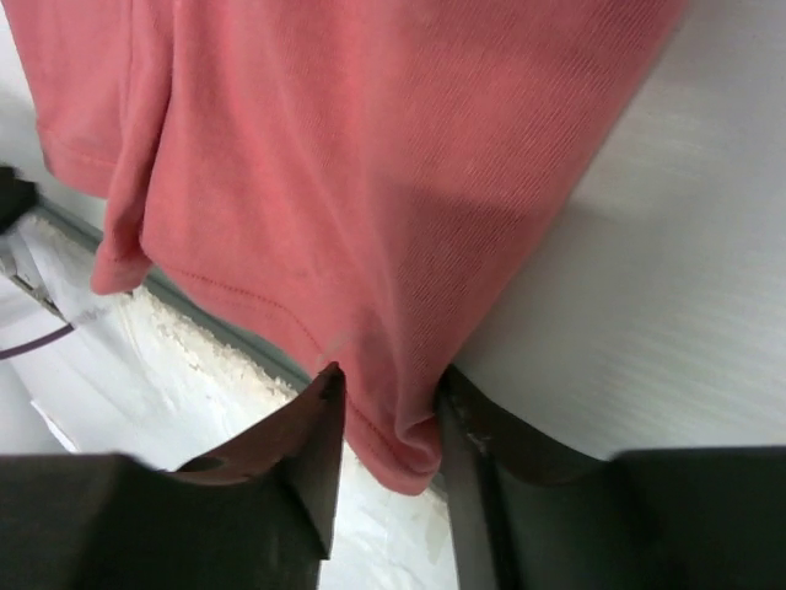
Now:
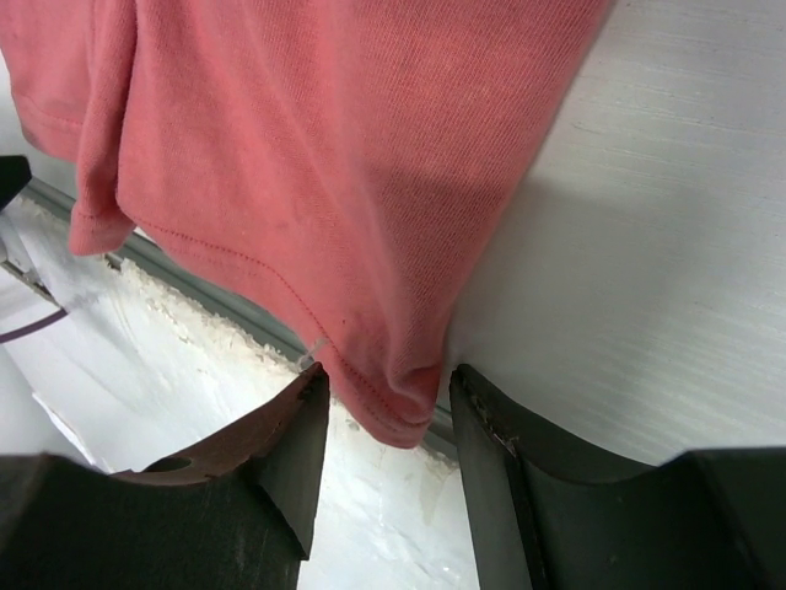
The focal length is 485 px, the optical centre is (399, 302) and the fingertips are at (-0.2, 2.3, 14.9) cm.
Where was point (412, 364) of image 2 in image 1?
[416, 417]
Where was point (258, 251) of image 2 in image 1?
[276, 294]
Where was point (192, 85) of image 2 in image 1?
[221, 143]
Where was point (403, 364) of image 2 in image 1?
[409, 415]
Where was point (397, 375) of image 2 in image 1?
[404, 426]
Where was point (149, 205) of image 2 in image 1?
[172, 250]
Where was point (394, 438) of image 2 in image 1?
[401, 484]
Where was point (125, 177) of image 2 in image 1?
[151, 224]
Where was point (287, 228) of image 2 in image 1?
[307, 277]
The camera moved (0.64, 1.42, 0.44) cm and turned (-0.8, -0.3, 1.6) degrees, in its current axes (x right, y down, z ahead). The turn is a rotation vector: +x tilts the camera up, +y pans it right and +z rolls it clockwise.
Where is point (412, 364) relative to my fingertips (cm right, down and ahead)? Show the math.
Same point in image 1: (416, 417)
Lens distortion: small
With the camera's turn undone = (416, 417) rotated by (0.8, 0.3, -1.6) degrees = (422, 409)
Parallax in y = 409 - 364 = 45 px
Pixels from centre = 409 - 302 = 107 px
Depth = (focal length * move down - pixels from centre * move ahead) / parallax = (485 * 1.42 - 107 * 0.44) / 45 = (688.7 - 47.08) / 45 = 641.62 / 45 = 14.3 cm
Right of the camera = (x - centre x) * depth / focal length = (412 - 399) * 14.3 / 485 = 0.4 cm
Down from the camera = (y - centre y) * depth / focal length = (364 - 302) * 14.3 / 485 = 1.8 cm
Offset = (right, down, depth) - fingertips = (0.4, 1.8, 14.3) - (-0.2, 2.3, 14.9) = (0.6, -0.5, -0.6) cm
Would the fingertips close on that exact spot? yes
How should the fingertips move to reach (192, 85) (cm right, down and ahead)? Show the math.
Same point in image 1: (221, 143)
Lens distortion: small
With the camera's turn undone = (221, 143) rotated by (0.8, 0.3, -1.6) degrees = (219, 141)
Parallax in y = 141 - 85 = 56 px
Pixels from centre = 141 - 302 = -161 px
Depth = (focal length * move down - pixels from centre * move ahead) / parallax = (485 * 1.42 - (-161) * 0.44) / 56 = (688.7 - (-70.84)) / 56 = 759.54 / 56 = 13.6 cm
Right of the camera = (x - centre x) * depth / focal length = (192 - 399) * 13.6 / 485 = -5.8 cm
Down from the camera = (y - centre y) * depth / focal length = (85 - 302) * 13.6 / 485 = -6.1 cm
Offset = (right, down, depth) - fingertips = (-5.8, -6.1, 13.6) - (-0.2, 2.3, 14.9) = (-5.6, -8.4, -1.3) cm
Would the fingertips close on that exact spot? no
